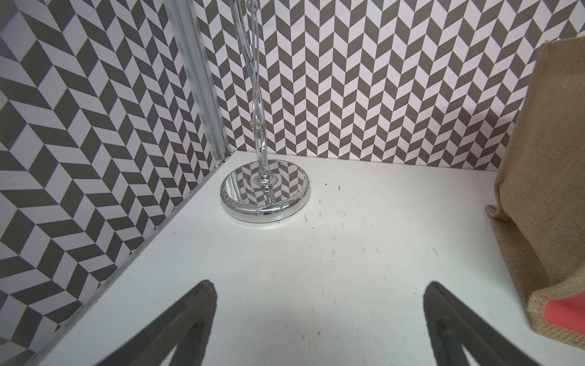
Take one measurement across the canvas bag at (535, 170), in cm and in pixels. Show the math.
Real size ≈ 27.2 cm
Edges: (535, 65), (535, 331)
Size in pixels = 331 - 65 = 266 px
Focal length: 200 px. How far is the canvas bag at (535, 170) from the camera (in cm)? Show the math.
Distance = focal length * real size / size in pixels = 200 * 27.2 / 266 = 20.5 cm
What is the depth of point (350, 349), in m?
0.19
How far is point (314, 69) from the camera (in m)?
0.41
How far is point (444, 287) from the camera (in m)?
0.08
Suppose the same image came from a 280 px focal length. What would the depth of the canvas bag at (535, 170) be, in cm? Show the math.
Distance = focal length * real size / size in pixels = 280 * 27.2 / 266 = 28.6 cm
